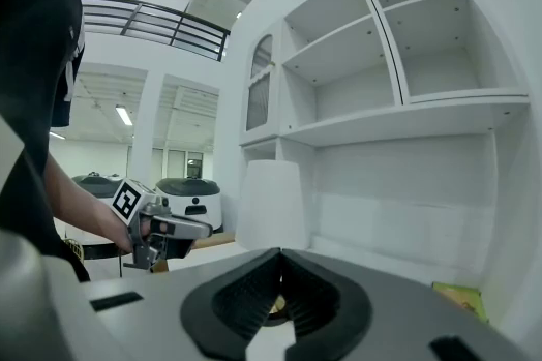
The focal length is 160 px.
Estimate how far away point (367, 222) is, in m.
0.554
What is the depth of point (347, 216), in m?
0.619
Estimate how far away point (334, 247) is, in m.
0.623
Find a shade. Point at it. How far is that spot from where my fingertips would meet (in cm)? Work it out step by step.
Where the fingertips would meet: at (279, 247), depth ≈ 10.7 cm
Shade: at (272, 204), depth ≈ 28.4 cm
Forward = object depth - fingertip depth = 28.4 - 10.7 = 17.7 cm
Right of the fingertips ≈ -2.4 cm
Down from the fingertips ≈ 0.3 cm
Distance = √(forward² + right² + down²) = √(17.7² + (-2.4)² + 0.3²) = 17.9 cm
